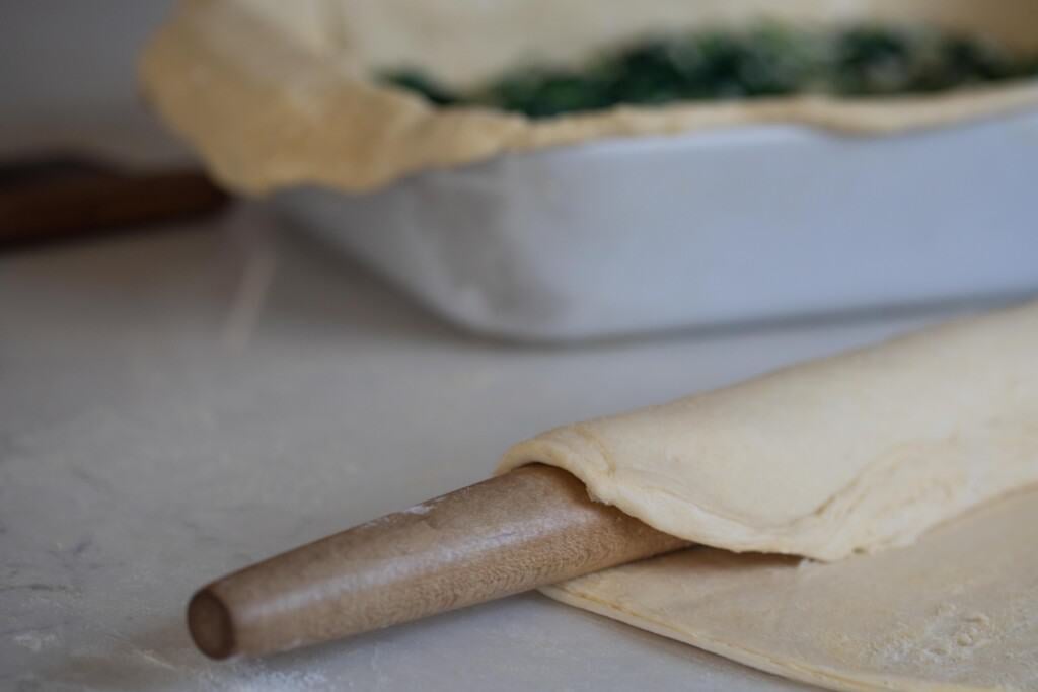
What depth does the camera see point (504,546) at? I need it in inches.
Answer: Approx. 23.3in.
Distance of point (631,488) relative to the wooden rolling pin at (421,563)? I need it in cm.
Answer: Approx. 7.4cm.
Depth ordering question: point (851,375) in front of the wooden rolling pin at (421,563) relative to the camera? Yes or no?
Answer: No.
